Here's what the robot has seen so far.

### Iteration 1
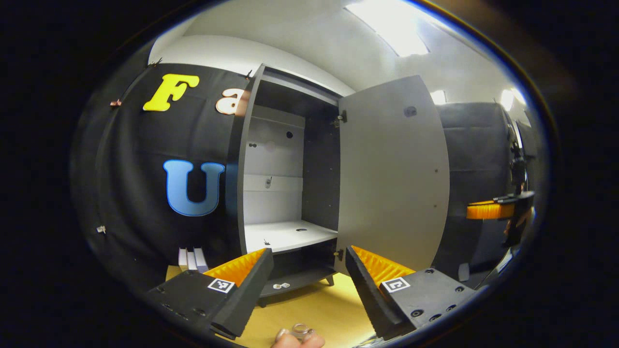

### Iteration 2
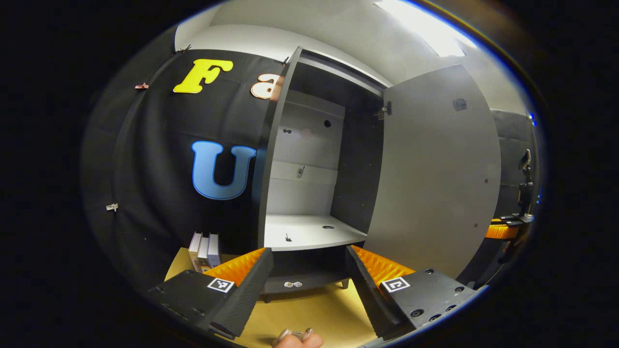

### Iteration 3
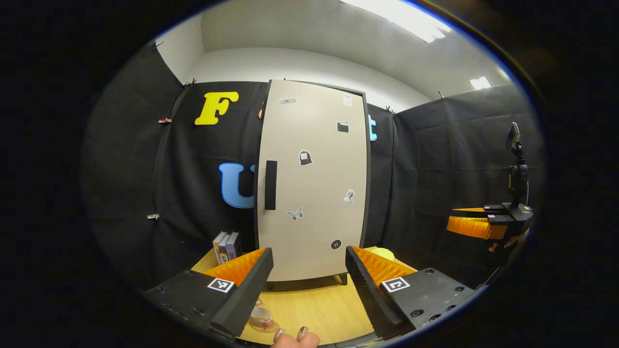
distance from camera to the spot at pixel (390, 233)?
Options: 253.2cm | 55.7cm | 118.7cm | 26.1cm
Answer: 118.7cm
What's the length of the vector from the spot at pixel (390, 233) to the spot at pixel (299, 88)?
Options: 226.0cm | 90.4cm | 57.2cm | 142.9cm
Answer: 142.9cm
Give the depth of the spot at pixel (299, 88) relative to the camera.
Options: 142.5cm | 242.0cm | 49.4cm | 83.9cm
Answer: 49.4cm
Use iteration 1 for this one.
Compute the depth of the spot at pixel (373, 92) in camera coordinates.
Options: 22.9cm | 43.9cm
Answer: 43.9cm
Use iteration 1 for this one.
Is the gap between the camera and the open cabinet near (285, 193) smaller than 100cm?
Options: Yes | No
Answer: Yes
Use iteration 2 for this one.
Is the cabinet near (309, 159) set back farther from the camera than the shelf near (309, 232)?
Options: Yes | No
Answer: Yes
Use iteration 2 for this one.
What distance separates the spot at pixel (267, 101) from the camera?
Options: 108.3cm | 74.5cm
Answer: 74.5cm
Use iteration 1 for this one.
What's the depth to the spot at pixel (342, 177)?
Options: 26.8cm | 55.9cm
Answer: 55.9cm
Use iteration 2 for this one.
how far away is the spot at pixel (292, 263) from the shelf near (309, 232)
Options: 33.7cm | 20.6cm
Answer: 20.6cm
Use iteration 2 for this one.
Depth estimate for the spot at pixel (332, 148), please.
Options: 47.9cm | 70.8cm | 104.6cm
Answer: 70.8cm
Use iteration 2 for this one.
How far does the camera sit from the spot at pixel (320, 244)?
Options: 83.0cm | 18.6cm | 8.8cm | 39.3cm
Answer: 39.3cm
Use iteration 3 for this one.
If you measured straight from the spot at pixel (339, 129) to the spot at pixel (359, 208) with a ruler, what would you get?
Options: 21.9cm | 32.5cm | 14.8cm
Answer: 32.5cm
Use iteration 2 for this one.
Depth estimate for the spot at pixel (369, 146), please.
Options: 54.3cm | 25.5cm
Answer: 54.3cm
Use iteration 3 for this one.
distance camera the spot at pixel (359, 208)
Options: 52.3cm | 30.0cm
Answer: 52.3cm
